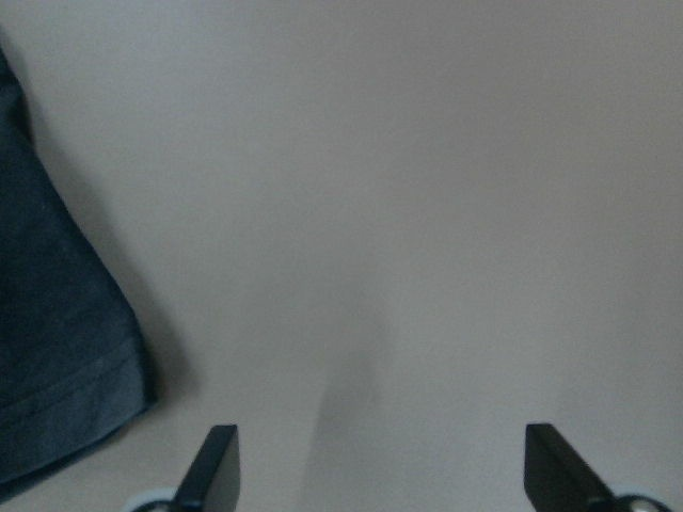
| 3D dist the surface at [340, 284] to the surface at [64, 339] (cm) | 9.3 |
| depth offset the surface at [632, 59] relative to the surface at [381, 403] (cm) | 4.9 |
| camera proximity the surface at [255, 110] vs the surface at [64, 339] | surface at [64, 339] |
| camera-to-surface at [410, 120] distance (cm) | 20.2 |
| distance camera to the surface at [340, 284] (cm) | 18.3 |
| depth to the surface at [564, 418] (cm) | 18.2 |
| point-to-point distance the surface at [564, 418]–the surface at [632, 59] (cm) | 16.3 |
